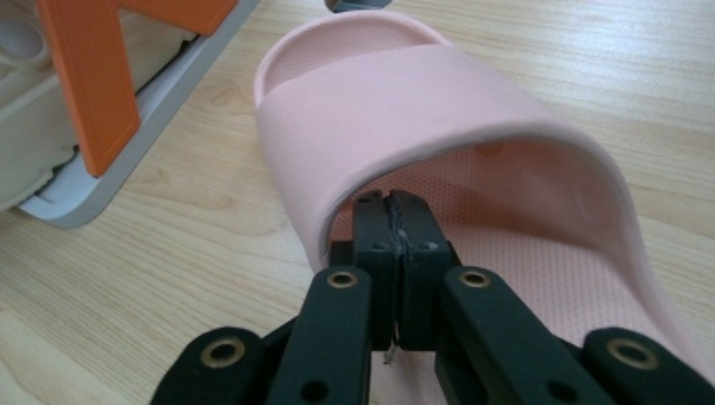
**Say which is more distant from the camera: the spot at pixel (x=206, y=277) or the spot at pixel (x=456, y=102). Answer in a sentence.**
Comparing the spot at pixel (x=206, y=277) with the spot at pixel (x=456, y=102), the object at greater depth is the spot at pixel (x=206, y=277).

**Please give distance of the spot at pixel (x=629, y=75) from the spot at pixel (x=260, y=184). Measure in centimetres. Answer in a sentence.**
In the real scene, the spot at pixel (x=629, y=75) and the spot at pixel (x=260, y=184) are separated by 18.8 centimeters, point to point.

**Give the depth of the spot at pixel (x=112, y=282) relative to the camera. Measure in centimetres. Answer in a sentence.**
The camera sees the spot at pixel (x=112, y=282) at a depth of 17.9 centimeters.

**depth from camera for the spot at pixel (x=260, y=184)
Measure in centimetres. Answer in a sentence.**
The distance between the lens and the spot at pixel (x=260, y=184) is 18.7 centimeters.

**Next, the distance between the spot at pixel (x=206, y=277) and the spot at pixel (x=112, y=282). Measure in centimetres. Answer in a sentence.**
A string stretched from the spot at pixel (x=206, y=277) to the spot at pixel (x=112, y=282) would measure 5.1 centimeters.

